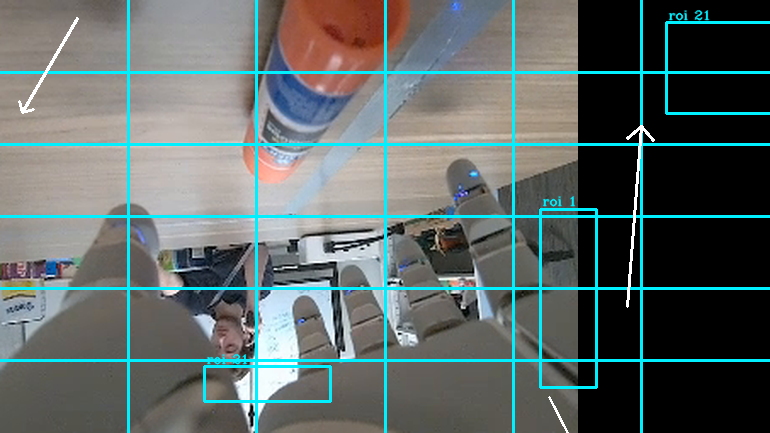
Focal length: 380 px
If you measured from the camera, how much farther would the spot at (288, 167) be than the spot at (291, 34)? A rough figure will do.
7 centimeters
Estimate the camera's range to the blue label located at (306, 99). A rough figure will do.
11 centimeters
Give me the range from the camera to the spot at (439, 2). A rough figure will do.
11 centimeters
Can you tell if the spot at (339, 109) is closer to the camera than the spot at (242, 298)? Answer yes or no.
yes
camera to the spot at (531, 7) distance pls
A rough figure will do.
12 centimeters
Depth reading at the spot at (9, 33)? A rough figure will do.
11 centimeters
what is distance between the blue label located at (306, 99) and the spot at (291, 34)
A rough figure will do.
2 centimeters
